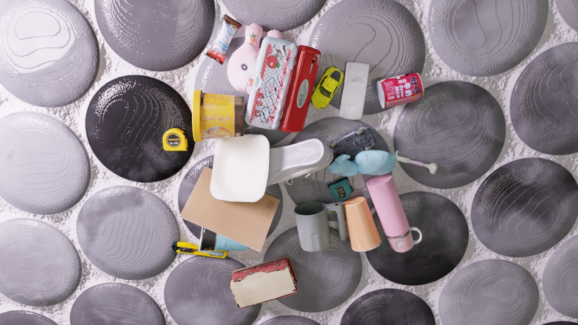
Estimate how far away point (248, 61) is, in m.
0.93
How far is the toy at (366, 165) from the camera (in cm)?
99.8
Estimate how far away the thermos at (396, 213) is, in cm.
104.0
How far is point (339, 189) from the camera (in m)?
1.04
